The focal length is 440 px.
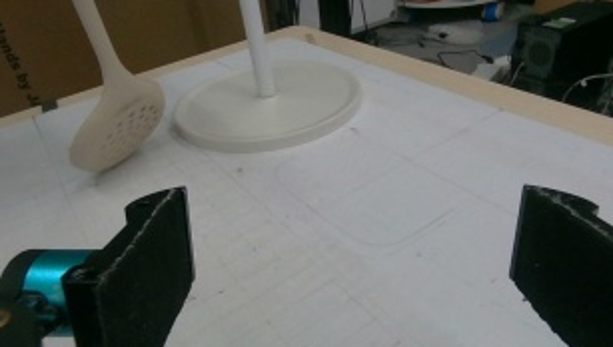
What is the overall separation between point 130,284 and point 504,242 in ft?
0.859

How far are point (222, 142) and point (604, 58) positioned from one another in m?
1.827

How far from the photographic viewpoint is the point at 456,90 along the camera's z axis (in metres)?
0.481

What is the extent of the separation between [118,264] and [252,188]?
0.296m

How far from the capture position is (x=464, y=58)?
2391 mm

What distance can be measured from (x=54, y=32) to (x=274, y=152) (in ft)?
4.463

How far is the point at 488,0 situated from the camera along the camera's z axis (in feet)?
9.339

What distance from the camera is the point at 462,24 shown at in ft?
9.376

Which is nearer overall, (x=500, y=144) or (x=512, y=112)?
(x=500, y=144)

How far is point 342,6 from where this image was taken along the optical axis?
4.821 ft

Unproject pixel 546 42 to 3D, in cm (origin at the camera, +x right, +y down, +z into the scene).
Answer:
(85.6, -46.6, 156.5)

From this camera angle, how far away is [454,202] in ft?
1.047

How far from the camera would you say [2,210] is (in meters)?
0.378

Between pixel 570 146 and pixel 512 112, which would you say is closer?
pixel 570 146

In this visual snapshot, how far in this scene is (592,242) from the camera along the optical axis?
7.6 centimetres

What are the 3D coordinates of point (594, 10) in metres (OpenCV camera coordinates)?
(1.089, -0.615, 1.662)

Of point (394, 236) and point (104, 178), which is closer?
point (394, 236)

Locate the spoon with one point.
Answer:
[114, 122]
